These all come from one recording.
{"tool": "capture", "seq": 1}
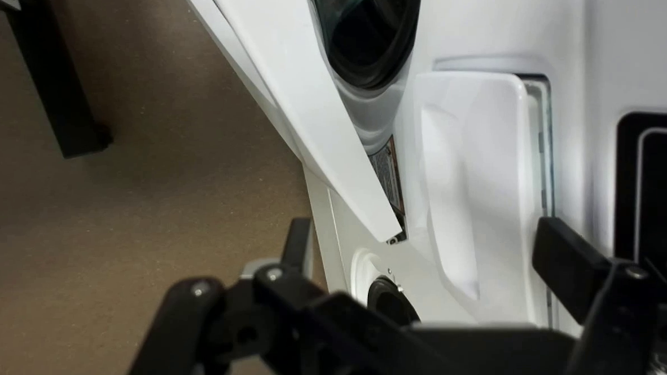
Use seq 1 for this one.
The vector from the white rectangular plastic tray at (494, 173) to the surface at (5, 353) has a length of 112 centimetres.
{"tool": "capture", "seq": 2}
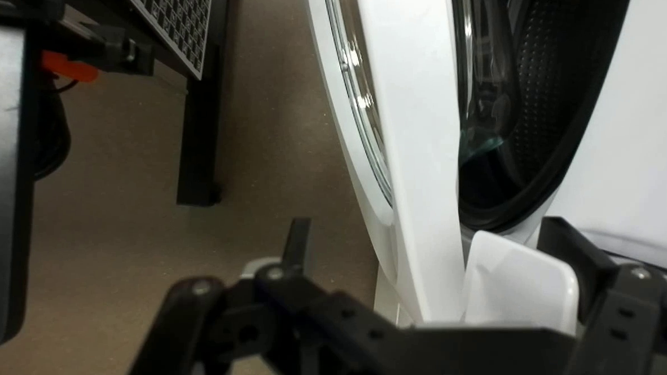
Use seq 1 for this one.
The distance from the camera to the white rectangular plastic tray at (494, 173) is 19 centimetres.
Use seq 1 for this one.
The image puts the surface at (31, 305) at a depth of 90 centimetres.
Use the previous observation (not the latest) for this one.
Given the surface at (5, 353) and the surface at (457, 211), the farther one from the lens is the surface at (5, 353).
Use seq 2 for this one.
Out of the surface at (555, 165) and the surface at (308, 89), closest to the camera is the surface at (555, 165).
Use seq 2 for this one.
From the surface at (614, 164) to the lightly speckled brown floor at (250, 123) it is 82 centimetres.
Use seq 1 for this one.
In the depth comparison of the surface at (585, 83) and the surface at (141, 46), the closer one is the surface at (585, 83).
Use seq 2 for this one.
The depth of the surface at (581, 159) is 21 centimetres.
